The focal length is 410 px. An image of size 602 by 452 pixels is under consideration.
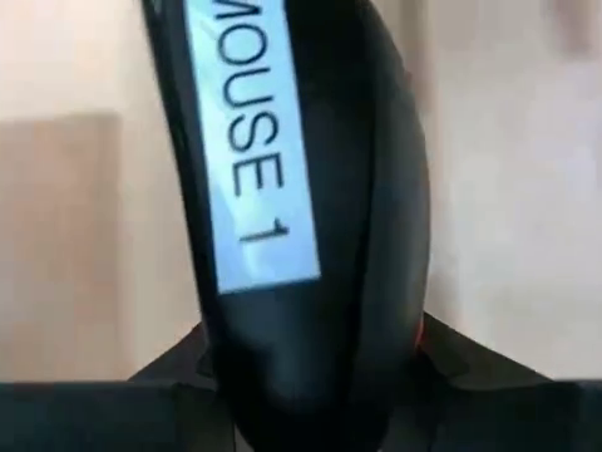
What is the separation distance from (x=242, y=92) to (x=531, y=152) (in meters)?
0.103

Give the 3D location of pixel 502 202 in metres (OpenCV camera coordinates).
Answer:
(0.058, -0.007, 0.121)

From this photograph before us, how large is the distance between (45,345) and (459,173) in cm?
13.6

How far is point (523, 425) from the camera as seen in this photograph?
0.045 metres

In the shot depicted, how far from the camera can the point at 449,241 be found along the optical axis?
12.1cm

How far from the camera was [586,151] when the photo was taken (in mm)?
122

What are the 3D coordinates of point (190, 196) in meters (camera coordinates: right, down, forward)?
(-0.014, -0.004, 0.050)

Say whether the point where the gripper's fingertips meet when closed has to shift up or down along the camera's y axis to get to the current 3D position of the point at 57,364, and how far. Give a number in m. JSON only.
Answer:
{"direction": "down", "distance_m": 0.024}

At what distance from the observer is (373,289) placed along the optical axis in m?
0.056

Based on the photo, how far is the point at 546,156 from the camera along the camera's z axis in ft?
0.401

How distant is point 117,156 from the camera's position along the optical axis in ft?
0.405

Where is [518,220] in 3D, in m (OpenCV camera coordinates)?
(0.062, -0.002, 0.121)

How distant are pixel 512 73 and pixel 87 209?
0.443ft

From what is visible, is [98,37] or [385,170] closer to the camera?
[385,170]

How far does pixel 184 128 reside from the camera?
0.049 m

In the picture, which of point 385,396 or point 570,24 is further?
point 570,24

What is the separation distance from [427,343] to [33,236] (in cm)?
11.9

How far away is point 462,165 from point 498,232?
0.022m

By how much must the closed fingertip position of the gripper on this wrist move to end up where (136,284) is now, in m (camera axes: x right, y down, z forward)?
(-0.052, -0.001, 0.011)

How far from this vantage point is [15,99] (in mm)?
125

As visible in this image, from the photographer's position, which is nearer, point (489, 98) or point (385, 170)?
point (385, 170)

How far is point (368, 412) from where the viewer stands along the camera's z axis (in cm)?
6.0

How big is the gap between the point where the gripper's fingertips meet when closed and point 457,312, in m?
0.044

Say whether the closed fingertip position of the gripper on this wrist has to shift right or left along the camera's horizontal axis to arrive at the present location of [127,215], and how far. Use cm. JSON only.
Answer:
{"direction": "left", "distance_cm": 5.6}
